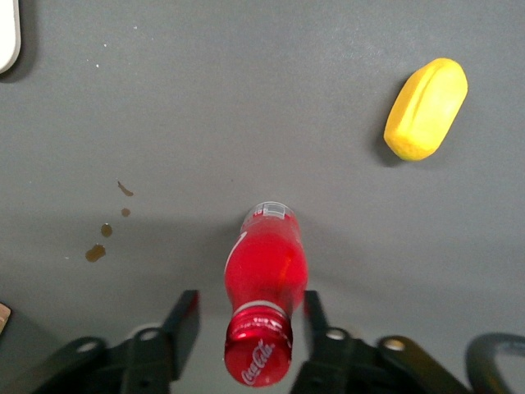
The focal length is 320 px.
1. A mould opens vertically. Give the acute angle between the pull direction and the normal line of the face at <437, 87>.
Approx. 17°
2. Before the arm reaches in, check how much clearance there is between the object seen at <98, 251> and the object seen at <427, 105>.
Approx. 11.1 inches
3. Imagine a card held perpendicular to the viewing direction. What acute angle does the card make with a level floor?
Approx. 10°
